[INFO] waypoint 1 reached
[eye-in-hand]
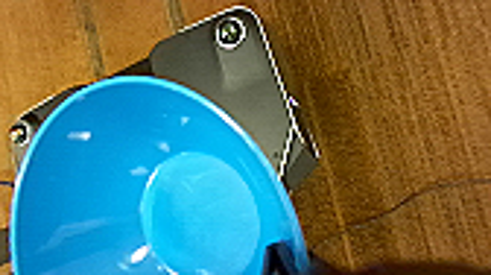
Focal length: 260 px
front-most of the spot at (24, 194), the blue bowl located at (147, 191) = spot at (24, 194)
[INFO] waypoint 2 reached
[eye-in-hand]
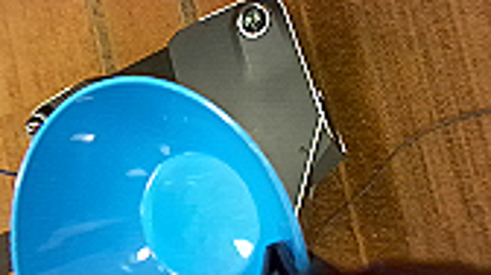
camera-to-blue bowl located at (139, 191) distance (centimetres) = 19
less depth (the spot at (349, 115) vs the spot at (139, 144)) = spot at (139, 144)
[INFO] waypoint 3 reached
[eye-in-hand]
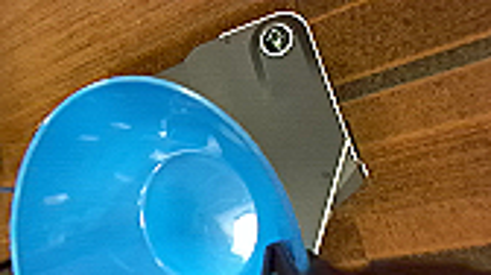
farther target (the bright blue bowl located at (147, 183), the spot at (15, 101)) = spot at (15, 101)
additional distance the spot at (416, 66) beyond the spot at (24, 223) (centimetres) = 46
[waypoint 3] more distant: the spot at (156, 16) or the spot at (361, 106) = spot at (156, 16)
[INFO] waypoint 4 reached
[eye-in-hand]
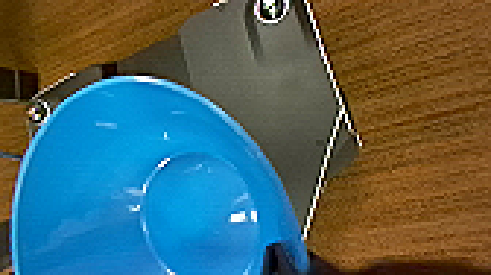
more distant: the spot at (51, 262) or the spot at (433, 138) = spot at (433, 138)
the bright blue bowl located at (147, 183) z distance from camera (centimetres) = 20
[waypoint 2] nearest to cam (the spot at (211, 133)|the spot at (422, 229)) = spot at (211, 133)
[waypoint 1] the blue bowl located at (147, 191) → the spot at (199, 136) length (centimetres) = 6
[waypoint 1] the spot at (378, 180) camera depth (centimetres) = 65
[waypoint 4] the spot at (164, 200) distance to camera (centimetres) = 19
